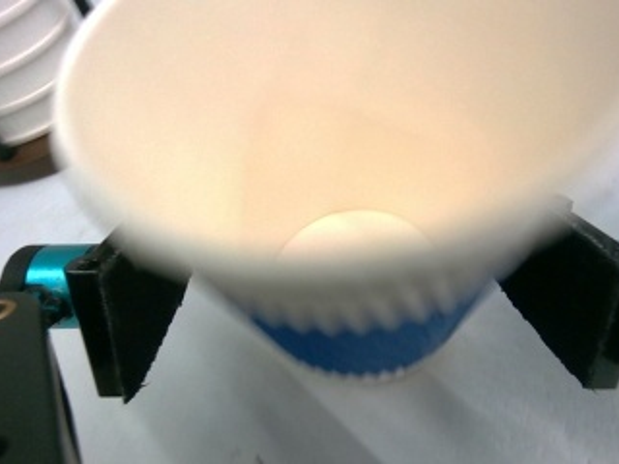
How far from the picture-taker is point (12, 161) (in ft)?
0.57

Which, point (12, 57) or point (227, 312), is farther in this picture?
point (12, 57)

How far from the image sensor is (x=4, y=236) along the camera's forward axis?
16.5 cm

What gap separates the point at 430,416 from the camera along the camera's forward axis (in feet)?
0.36

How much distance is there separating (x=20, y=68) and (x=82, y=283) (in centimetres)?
14.4

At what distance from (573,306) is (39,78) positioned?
20.2 cm

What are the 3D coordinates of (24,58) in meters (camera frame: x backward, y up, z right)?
(-0.163, 0.068, -0.112)

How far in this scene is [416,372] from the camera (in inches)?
4.61

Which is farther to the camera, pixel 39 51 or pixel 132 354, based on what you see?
pixel 39 51

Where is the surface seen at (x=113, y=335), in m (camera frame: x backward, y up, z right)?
(-0.071, -0.018, -0.034)

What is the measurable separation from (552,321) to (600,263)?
0.061ft

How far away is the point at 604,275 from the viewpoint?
0.07 metres

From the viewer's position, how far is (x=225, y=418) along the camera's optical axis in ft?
0.38

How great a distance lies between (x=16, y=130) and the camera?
0.18m

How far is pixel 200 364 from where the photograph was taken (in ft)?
0.41

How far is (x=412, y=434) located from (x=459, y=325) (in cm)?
3.3

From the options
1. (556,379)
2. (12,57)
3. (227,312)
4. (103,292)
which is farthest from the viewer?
(12,57)
